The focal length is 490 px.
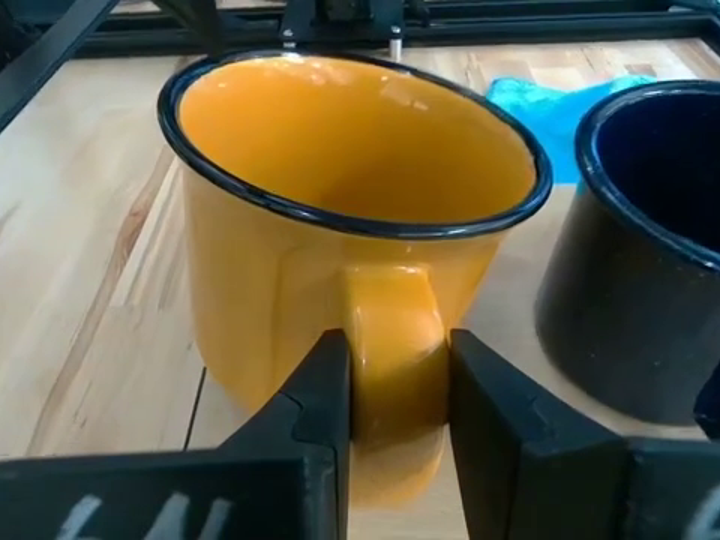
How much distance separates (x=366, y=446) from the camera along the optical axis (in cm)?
9.3

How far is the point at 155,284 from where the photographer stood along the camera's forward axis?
0.299 metres

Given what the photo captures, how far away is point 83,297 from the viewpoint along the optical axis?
0.294m

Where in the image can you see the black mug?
(705, 257)

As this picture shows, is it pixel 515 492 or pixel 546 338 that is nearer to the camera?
pixel 515 492

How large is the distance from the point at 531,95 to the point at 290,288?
13.63 inches

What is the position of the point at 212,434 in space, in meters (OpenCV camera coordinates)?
(-0.071, 0.079, 0.231)

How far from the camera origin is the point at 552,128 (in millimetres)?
353

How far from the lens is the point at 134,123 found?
42.4cm

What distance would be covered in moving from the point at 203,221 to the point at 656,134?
0.170m

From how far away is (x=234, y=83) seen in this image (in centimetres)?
14.5

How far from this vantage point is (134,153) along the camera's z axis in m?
0.394

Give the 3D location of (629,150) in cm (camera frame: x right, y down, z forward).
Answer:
(10.1, -4.5, 18.2)

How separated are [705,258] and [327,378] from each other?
109 mm

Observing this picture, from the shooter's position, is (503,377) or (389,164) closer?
(503,377)

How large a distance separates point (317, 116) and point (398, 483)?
118 millimetres

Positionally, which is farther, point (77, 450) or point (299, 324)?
point (77, 450)

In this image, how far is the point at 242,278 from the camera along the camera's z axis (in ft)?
0.368

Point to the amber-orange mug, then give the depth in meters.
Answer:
(317,300), 0.107 meters
